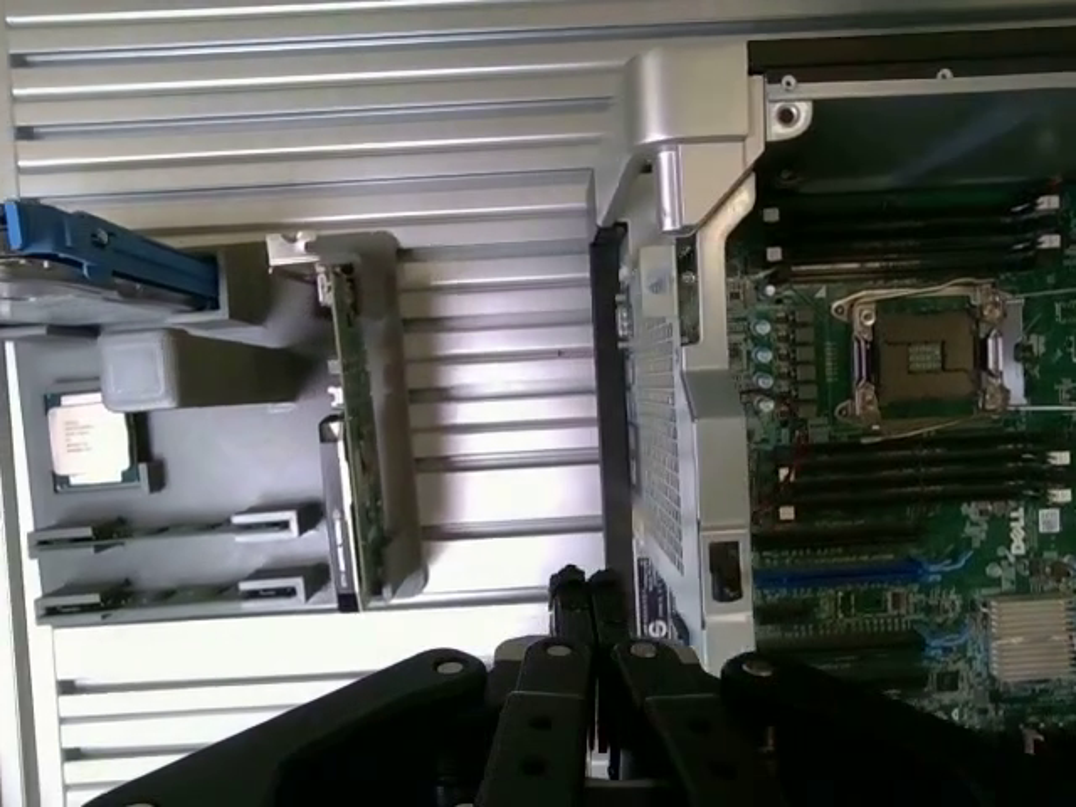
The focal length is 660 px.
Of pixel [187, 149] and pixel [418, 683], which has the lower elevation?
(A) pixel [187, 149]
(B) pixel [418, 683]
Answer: A
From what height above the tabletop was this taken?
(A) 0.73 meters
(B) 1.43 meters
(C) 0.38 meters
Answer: C
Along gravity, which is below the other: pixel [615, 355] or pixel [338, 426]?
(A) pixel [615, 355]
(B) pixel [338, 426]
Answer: A
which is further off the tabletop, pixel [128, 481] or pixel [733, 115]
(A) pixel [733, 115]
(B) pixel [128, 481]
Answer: A
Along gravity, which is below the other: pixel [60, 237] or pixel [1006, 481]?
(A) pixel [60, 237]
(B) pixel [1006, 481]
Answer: B
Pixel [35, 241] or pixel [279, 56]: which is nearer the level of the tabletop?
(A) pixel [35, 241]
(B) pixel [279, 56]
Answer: B
